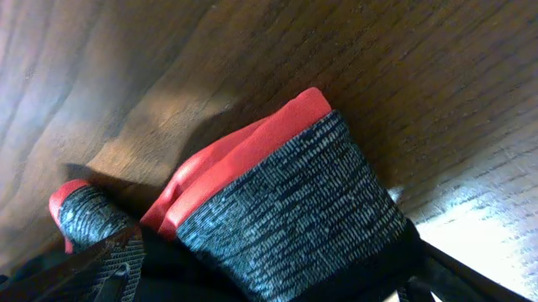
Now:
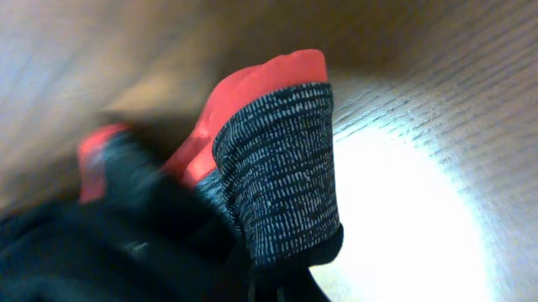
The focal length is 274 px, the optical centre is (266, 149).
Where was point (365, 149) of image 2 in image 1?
hidden
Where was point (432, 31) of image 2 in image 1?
[450, 58]
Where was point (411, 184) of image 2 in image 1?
[439, 234]
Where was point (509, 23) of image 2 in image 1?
out of view
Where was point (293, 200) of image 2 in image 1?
moved
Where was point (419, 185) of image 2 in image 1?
[450, 234]
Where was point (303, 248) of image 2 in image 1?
on the gripper
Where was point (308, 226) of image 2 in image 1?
moved
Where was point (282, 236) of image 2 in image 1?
moved
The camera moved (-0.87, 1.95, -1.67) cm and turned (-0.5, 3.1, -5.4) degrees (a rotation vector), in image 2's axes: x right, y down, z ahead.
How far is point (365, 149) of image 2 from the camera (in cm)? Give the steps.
In image 1: hidden, so can't triangulate
Depth ≈ 11.5 cm
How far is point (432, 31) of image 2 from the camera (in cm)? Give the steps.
In image 1: (450, 58)
Lens distortion: small
Without the rotation = (450, 58) rotated by (0.5, -3.1, 5.4) degrees = (437, 75)
Shift in y = 75 − 31 = 44 px
Pixels from centre = 75 − 149 = -74 px
Depth = (focal length × move down − pixels from centre × move ahead) ÷ shift = (274 × 1.95 − (-74) × (-1.67)) ÷ 44 = (534.3 − 123.58) ÷ 44 = 410.72 ÷ 44 = 9.3 cm
